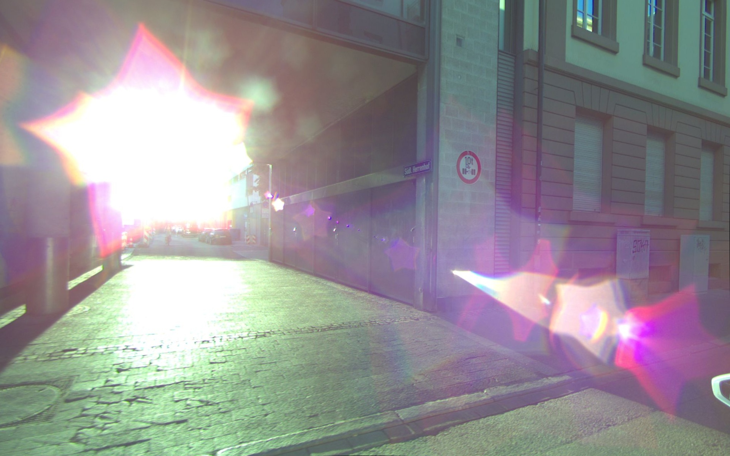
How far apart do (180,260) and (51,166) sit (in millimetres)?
10026

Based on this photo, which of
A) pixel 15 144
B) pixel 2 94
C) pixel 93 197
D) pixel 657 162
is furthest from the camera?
pixel 93 197

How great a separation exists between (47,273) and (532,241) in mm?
8192

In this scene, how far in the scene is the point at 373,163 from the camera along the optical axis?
8292 millimetres

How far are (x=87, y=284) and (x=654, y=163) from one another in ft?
46.8

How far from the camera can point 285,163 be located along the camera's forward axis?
14866mm

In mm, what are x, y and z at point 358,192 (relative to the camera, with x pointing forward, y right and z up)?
(8904, -221, 875)

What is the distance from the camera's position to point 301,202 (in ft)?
41.8

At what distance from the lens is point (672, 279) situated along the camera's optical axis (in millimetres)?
9854

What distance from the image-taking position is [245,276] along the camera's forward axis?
35.6 feet

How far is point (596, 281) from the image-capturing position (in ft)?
28.2

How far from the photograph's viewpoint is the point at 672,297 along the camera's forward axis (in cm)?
885

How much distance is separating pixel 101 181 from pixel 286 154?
612 centimetres

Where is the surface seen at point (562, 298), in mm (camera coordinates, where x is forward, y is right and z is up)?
(7818, 4065, -1368)

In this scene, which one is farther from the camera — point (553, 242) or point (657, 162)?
point (657, 162)

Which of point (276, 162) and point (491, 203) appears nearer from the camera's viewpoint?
point (491, 203)

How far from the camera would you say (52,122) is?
565 centimetres

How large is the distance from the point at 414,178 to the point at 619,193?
5509 mm

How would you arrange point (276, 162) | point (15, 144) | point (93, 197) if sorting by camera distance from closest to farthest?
1. point (15, 144)
2. point (93, 197)
3. point (276, 162)

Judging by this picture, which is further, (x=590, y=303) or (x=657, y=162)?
(x=657, y=162)

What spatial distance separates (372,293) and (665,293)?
728 cm

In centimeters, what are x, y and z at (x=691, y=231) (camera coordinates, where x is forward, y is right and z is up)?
(1043, 902, -1)

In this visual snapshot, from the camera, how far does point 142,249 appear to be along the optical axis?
20776 millimetres
